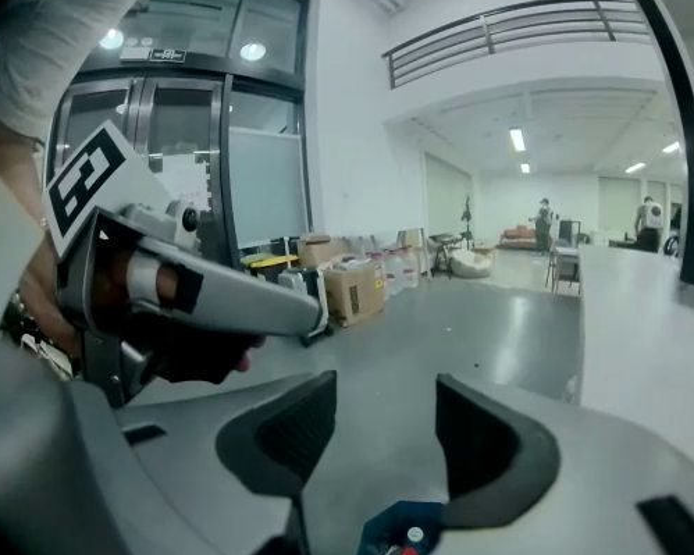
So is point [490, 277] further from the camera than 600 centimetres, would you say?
No
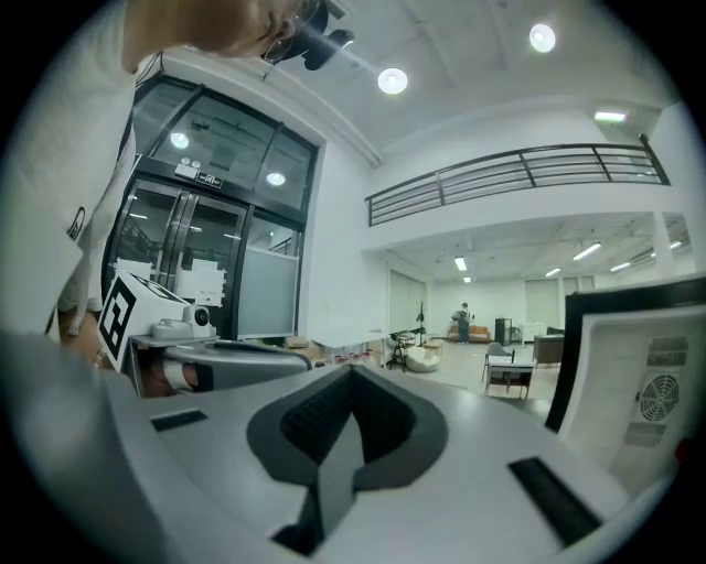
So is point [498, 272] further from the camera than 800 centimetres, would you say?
No
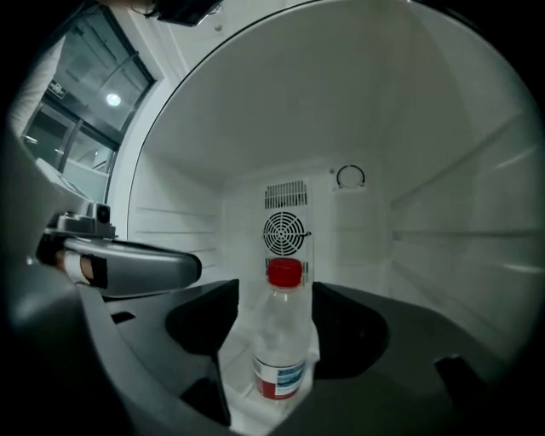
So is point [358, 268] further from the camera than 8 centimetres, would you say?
Yes
